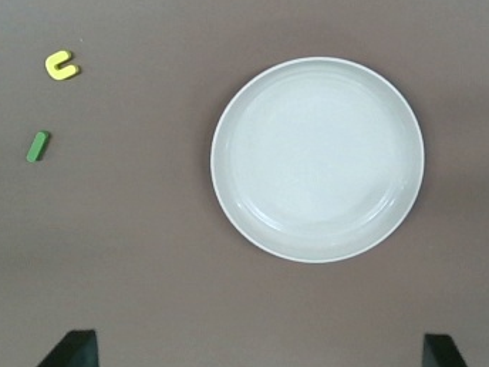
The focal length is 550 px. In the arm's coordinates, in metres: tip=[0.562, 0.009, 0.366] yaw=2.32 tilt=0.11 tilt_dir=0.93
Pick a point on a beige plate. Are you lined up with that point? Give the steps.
Beige plate: at (319, 157)
Going straight down, the gripper lands at: (278, 123)
Offset right in the image ≈ 0.037 m
Offset up in the image ≈ -0.033 m
Image right, in the arm's axes = (cos(yaw), sin(yaw)) = (cos(2.32), sin(2.32)) = (-0.681, 0.732)
Image up, in the arm's axes = (-sin(yaw), cos(yaw)) = (-0.732, -0.681)
Move = offset right × image right + offset up × image up = 0.037 × (-0.681, 0.732) + (-0.033) × (-0.732, -0.681) = (-0.001, 0.050) m
Target = tip + move = (0.562, 0.009) + (-0.001, 0.050) = (0.561, 0.059) m
Distance to move = √((-0.001)² + 0.050²) = 0.050 m
Lined up (within 0.02 m)? 0.050 ≥ 0.02, so no
